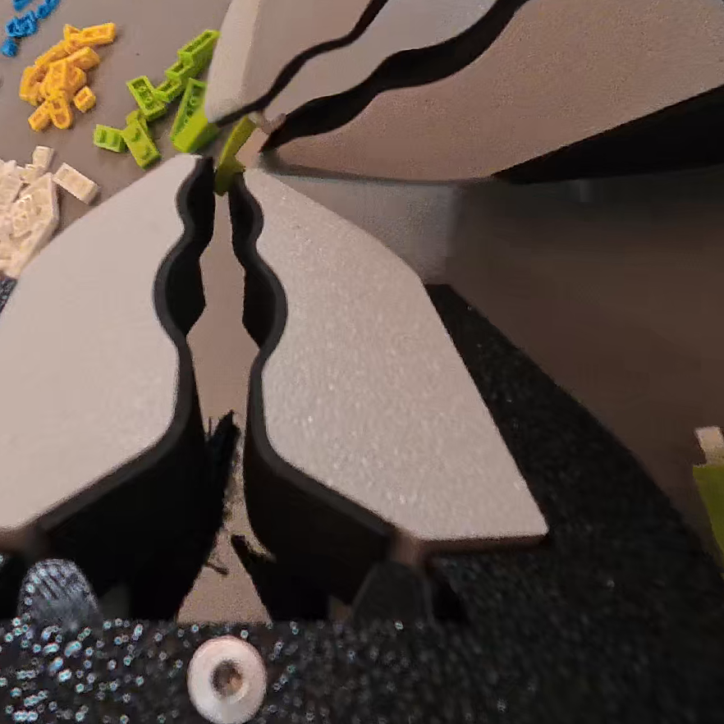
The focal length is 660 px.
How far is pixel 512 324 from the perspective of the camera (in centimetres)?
15.2

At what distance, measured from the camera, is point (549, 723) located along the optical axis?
0.190 feet

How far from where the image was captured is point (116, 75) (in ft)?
0.78

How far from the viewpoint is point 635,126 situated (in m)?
0.11

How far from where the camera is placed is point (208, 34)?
8.48 inches

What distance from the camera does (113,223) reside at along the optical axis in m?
0.10

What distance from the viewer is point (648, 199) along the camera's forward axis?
0.485ft

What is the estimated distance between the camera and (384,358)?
8.7 cm

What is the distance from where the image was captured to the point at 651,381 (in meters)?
0.14
